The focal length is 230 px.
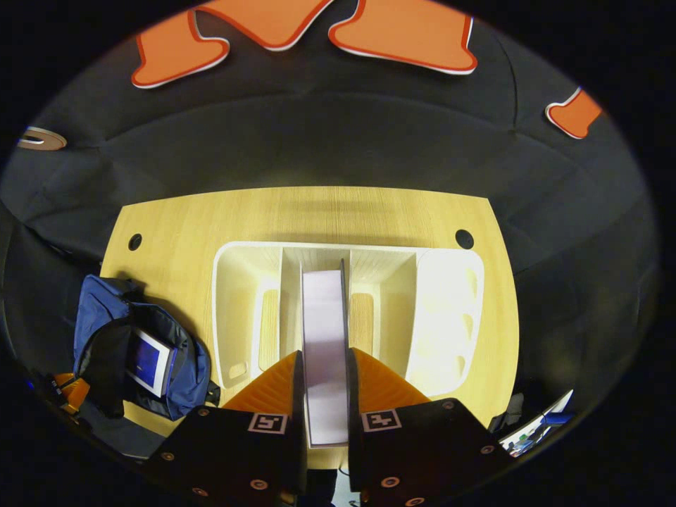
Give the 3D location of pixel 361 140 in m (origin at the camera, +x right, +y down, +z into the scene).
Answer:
(0.041, -0.200, 0.313)

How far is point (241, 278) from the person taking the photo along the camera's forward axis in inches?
12.80

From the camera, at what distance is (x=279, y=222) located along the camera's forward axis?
0.467 m

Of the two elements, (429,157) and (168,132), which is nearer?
(168,132)

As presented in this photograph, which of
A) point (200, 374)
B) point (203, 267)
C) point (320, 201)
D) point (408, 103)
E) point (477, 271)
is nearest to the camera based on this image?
point (408, 103)

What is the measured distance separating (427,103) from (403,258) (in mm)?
235

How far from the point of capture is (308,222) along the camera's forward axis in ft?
1.548

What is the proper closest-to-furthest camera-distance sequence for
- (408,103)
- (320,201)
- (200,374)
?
(408,103) → (200,374) → (320,201)

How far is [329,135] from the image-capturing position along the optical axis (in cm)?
29.8

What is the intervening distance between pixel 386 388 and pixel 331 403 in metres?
0.053

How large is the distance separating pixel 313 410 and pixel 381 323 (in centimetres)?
29.4

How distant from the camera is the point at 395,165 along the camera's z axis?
0.395m

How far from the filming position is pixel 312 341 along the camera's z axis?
142mm

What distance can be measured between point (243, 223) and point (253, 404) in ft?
1.467

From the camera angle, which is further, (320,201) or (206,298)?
(320,201)

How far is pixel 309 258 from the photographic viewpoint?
279 mm

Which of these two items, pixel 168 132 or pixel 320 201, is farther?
pixel 320 201

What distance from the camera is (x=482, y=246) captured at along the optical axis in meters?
0.482

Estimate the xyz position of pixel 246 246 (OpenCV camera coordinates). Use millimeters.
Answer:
(-106, -10, 248)

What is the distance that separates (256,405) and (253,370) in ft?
1.092

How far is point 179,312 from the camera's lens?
0.376 metres

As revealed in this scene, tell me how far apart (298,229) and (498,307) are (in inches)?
20.09

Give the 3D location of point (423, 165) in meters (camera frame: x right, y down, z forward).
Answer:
(0.169, -0.192, 0.389)
